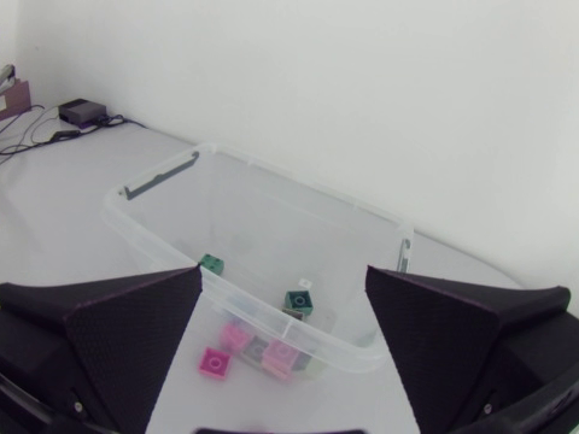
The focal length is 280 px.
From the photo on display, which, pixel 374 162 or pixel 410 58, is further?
pixel 374 162

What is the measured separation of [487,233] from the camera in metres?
0.513

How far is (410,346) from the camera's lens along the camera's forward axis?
70 mm

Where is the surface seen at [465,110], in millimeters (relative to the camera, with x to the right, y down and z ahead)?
(335, -198, 415)

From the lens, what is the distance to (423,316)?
0.065 meters

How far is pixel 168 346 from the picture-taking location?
7.1 cm

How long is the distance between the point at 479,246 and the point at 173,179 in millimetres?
644

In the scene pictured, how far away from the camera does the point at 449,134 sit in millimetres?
453

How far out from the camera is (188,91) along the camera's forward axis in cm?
63.3

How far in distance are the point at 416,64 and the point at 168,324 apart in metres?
0.535

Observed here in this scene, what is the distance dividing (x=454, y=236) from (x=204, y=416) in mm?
597

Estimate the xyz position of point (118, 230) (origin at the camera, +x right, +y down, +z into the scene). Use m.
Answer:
(-0.151, 0.014, 0.209)

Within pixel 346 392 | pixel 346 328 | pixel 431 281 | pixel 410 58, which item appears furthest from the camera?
pixel 410 58

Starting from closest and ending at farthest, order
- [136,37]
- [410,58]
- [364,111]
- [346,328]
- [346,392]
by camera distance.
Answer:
[346,392], [346,328], [410,58], [364,111], [136,37]

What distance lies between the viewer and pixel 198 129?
27.11 inches

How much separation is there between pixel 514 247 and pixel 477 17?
51.6cm

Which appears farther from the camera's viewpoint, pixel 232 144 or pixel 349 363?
pixel 232 144

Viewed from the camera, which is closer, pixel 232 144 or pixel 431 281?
pixel 431 281

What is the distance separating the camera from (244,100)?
1.941 feet

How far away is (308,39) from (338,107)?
157 millimetres

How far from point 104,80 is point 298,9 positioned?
0.757m

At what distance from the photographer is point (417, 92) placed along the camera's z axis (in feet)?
1.438

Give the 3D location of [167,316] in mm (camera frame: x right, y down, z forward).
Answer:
(-36, 30, 73)
